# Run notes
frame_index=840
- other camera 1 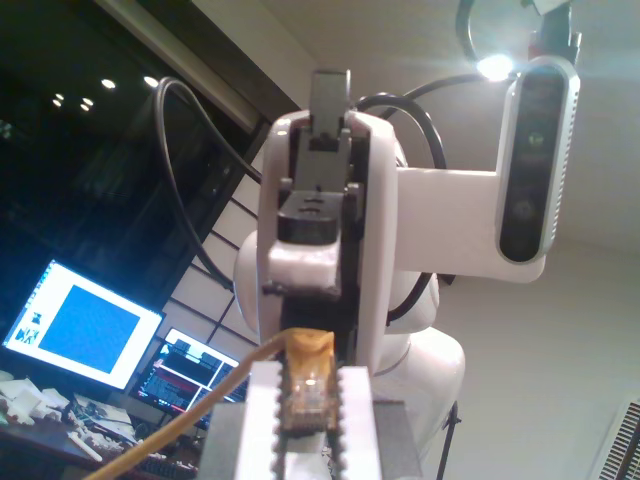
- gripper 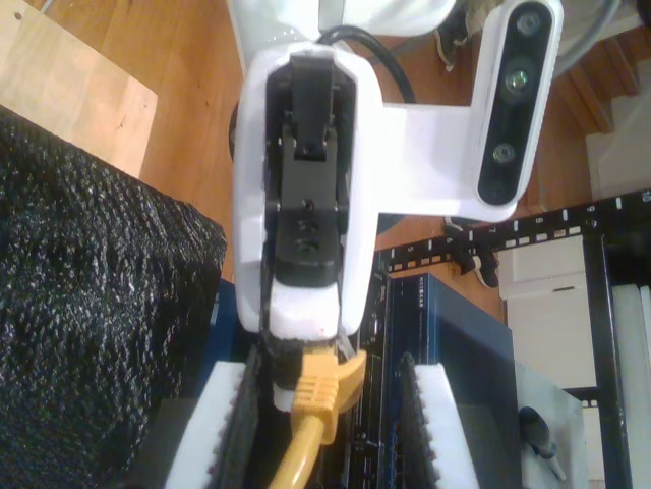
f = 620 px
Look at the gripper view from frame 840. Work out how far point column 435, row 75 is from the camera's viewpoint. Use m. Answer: 3.27 metres.
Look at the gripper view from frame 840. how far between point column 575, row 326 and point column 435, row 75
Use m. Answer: 1.48 metres.
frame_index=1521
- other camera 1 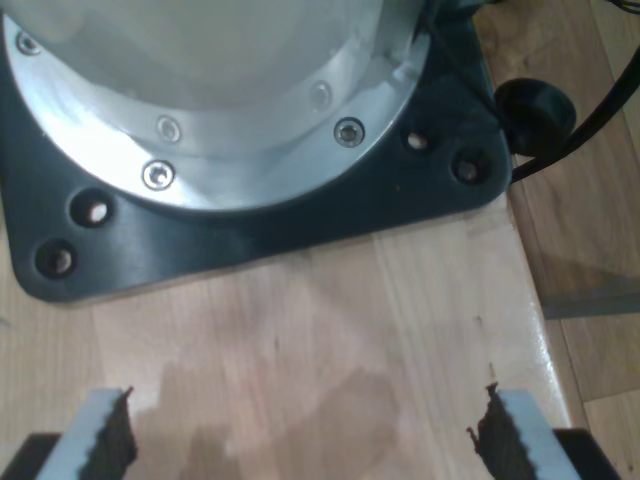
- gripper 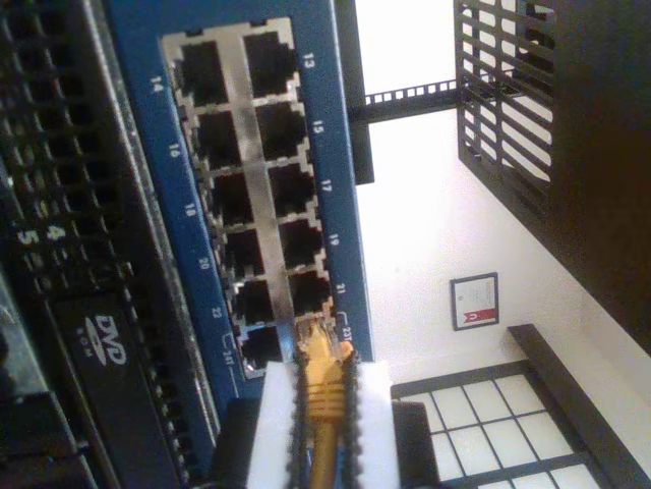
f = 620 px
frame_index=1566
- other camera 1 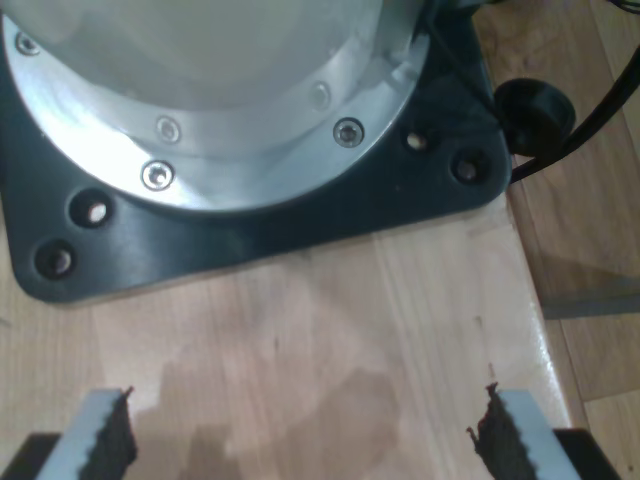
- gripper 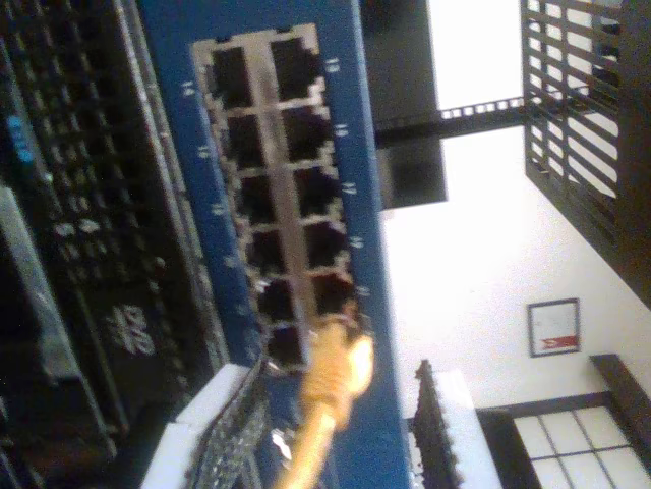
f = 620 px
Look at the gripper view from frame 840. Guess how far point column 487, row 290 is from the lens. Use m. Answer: 3.53 metres.
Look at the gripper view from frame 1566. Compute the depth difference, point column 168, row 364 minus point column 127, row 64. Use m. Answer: 0.03 metres.
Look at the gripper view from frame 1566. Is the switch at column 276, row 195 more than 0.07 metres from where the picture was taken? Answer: Yes.
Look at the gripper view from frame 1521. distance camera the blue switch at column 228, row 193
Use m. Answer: 0.14 metres.
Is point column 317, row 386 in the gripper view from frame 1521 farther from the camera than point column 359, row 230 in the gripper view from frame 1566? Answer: No.
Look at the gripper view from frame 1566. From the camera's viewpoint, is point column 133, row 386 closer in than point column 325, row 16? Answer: No.
